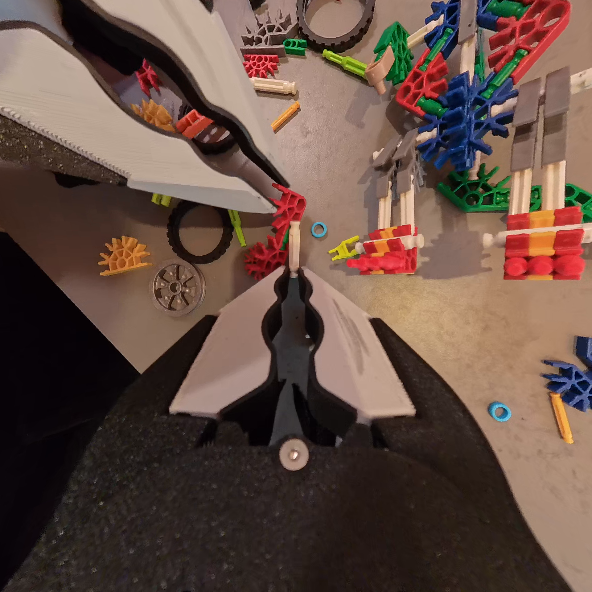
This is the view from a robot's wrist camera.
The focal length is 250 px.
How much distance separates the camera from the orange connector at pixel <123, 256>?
171 millimetres or so.

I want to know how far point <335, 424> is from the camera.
Its depth is about 73 millimetres.

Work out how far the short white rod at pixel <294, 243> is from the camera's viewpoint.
Estimated at 145 millimetres.

